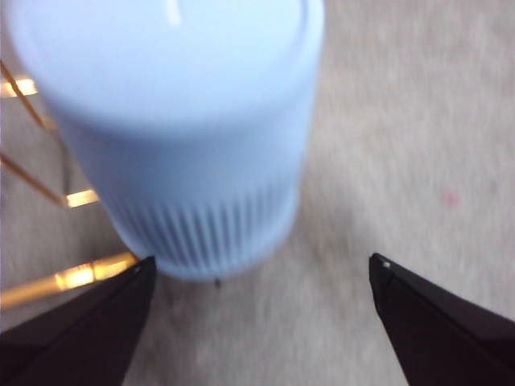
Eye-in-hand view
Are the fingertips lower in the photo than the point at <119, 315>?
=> no
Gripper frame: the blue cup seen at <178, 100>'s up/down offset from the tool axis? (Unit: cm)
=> 6.4 cm up
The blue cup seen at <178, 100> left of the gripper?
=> yes
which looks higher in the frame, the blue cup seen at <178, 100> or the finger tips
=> the blue cup seen at <178, 100>
